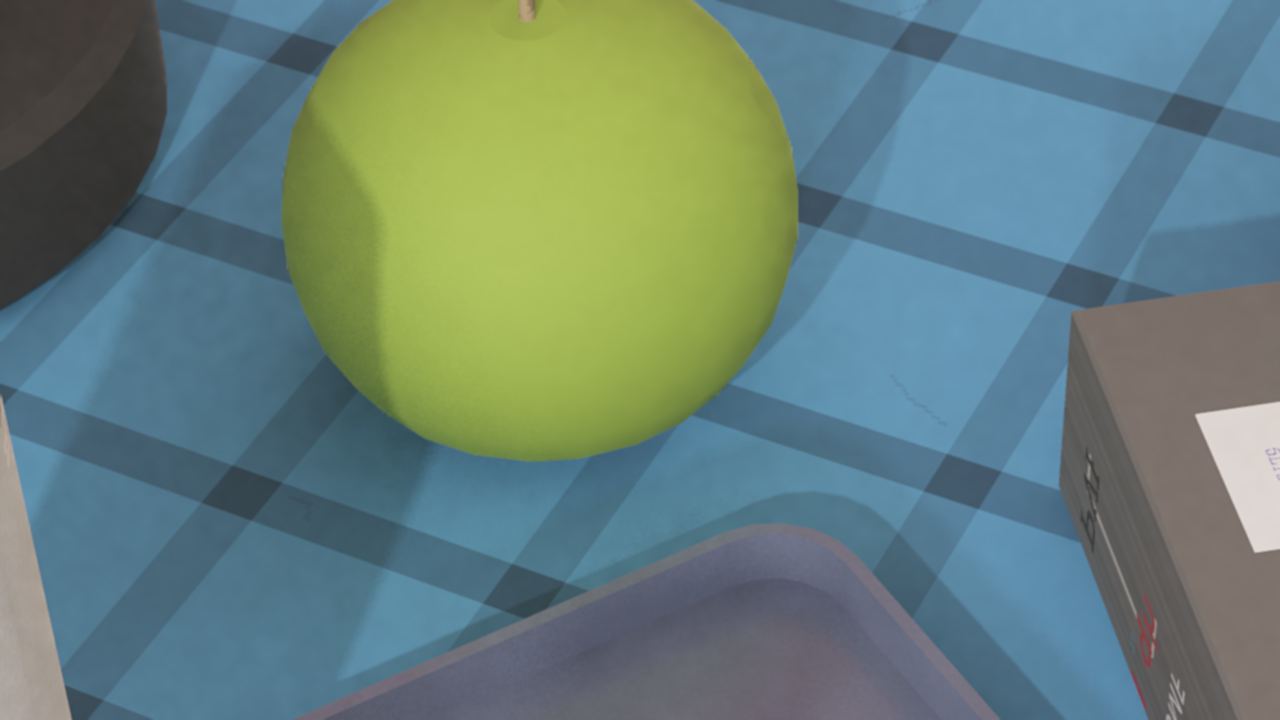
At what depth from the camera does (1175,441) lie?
49.4 cm

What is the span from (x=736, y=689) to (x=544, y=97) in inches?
3.66

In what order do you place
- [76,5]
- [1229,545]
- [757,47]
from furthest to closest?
[757,47] > [76,5] > [1229,545]

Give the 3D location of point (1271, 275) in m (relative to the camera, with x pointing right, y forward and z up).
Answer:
(0.108, 0.578, 0.014)

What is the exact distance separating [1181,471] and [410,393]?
0.384 ft

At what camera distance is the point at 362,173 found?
0.508 meters

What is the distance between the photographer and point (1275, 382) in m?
0.502

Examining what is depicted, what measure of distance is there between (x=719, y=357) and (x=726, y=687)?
5.1 cm

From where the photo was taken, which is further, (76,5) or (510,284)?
(76,5)

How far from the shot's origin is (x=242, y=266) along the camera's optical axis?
589 millimetres

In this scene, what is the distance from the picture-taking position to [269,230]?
0.596m

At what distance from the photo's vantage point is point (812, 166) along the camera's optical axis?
0.604 meters

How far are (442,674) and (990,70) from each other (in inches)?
7.18

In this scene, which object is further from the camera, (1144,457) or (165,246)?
(165,246)

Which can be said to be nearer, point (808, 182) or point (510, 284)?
point (510, 284)

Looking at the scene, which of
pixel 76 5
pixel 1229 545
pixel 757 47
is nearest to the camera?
pixel 1229 545

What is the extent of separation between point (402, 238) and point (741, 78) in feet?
0.196

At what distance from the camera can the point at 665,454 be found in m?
0.551

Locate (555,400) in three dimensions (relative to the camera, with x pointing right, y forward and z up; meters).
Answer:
(-0.013, 0.512, -0.006)

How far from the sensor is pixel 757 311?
52.3cm

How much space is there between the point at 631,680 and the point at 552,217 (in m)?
0.071

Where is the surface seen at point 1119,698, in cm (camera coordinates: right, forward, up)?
(7.2, 50.9, -5.1)

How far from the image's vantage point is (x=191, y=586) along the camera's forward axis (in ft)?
1.747
